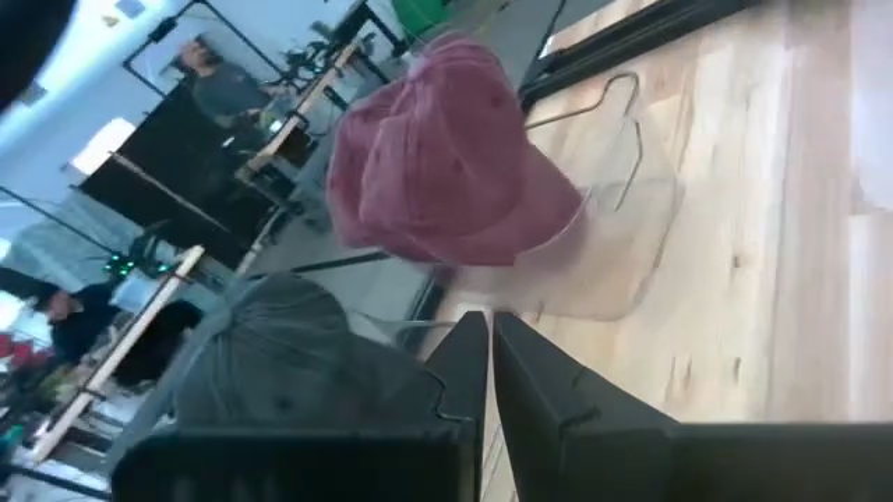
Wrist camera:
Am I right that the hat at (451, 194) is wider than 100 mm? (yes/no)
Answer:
yes
